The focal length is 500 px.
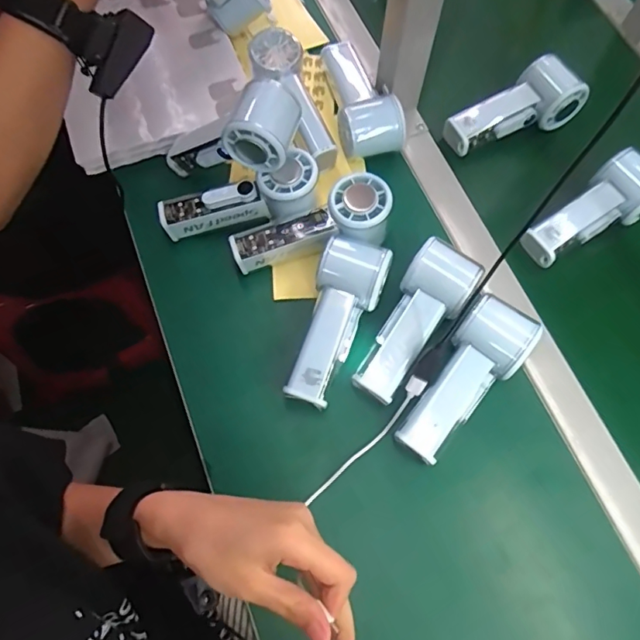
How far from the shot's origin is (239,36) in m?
0.602

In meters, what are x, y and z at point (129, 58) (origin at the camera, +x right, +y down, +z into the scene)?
(-0.156, -0.215, 0.413)

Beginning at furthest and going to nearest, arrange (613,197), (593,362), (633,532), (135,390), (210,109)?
(135,390) > (593,362) > (210,109) > (613,197) > (633,532)

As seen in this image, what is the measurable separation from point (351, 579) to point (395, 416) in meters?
0.158

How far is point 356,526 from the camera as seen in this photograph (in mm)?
413

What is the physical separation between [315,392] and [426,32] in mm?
355

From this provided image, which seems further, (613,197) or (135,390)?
(135,390)

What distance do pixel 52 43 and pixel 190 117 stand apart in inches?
6.51

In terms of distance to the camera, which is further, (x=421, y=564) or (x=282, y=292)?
(x=282, y=292)

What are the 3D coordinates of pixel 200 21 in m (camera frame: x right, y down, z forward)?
(-0.139, -0.347, 0.581)

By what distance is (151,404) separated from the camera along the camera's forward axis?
48.50 inches

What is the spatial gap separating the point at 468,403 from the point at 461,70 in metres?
0.769

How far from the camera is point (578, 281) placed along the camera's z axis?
0.759 meters

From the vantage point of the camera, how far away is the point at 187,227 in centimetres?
48.0

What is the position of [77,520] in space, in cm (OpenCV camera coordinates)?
(-19.0, 15.7, 39.4)

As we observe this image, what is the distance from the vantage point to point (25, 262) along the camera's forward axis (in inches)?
28.28

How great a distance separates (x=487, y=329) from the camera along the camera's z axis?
41.1 centimetres

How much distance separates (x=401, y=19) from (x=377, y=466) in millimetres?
403

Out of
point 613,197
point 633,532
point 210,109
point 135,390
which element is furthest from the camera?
point 135,390

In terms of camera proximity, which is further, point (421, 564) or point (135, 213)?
point (135, 213)

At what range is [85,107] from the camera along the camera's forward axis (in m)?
0.447

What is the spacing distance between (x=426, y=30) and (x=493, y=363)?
31.9cm

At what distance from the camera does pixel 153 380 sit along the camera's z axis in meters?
1.181
